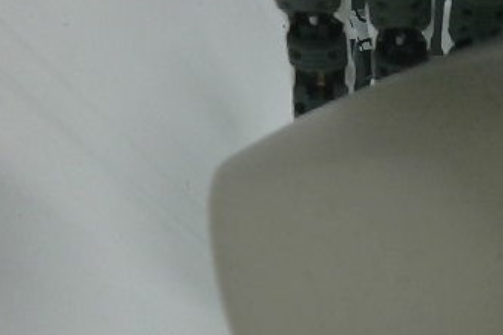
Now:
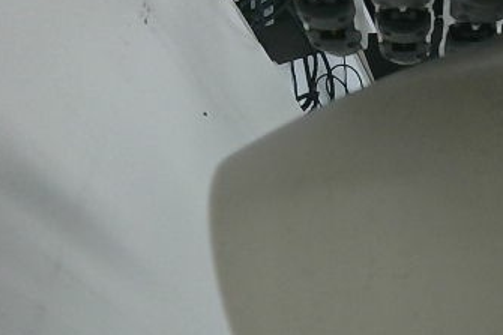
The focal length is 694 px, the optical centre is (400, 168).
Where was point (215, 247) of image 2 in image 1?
moved
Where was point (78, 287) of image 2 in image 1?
out of view
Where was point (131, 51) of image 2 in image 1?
out of view
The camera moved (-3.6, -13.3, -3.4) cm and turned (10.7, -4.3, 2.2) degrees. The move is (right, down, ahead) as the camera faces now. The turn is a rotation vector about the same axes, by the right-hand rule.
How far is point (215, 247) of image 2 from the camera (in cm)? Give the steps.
Match in image 1: it moved, so can't triangulate
Depth by eye ≈ 13.6 cm
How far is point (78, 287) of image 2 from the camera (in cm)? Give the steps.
Match in image 1: out of view, so can't triangulate
Depth by eye ≈ 37.2 cm
